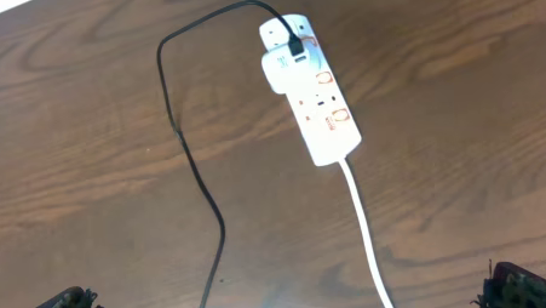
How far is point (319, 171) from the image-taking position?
1.634 feet

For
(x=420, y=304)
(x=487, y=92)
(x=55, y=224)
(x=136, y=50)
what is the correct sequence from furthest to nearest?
(x=136, y=50) > (x=55, y=224) > (x=487, y=92) > (x=420, y=304)

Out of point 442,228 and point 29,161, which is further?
point 29,161

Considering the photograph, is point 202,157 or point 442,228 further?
point 202,157

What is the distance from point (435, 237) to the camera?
0.46 m

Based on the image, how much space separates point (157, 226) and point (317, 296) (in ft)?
0.73

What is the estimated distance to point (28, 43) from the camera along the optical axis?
60.2cm

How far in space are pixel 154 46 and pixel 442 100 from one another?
1.324ft

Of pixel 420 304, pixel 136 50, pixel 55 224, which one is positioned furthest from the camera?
pixel 136 50

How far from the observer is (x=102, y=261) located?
1.669 feet

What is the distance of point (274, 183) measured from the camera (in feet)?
1.65

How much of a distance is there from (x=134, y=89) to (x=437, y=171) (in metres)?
0.42

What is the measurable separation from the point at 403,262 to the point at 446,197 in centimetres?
9.4

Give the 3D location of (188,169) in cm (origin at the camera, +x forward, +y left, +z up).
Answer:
(52.2, 11.2, -2.0)

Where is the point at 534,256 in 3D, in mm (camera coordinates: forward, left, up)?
(443, -301, -118)

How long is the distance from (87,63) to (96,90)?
0.05 m

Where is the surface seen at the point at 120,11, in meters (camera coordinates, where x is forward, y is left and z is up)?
(0.593, 0.229, 0.213)

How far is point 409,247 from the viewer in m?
0.46

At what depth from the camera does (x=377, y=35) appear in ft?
1.74

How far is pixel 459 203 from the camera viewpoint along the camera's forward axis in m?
0.47

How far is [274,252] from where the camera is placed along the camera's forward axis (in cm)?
48.2

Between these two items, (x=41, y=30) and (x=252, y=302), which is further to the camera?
(x=41, y=30)

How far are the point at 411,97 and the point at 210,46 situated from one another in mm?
283
